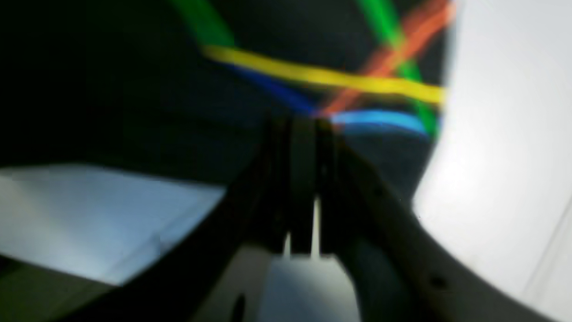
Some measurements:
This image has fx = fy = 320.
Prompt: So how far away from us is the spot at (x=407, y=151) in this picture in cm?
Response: 14.6

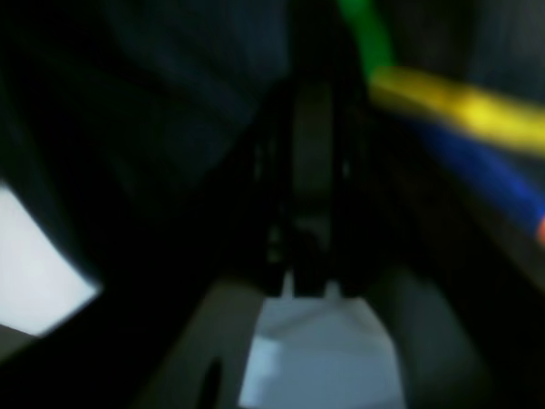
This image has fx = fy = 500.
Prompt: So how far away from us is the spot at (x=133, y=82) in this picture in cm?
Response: 14.4

